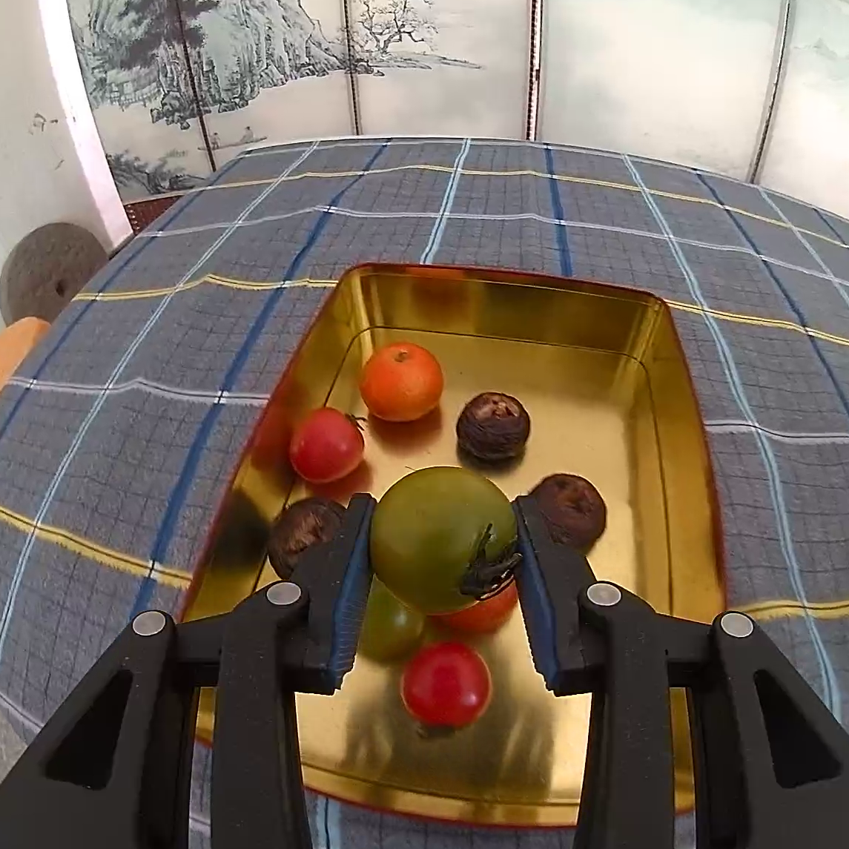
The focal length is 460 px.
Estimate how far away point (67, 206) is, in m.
1.115
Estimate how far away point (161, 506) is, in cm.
19.9
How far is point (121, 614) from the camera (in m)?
0.158
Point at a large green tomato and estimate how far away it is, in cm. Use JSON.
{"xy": [431, 520], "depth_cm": 9.8}
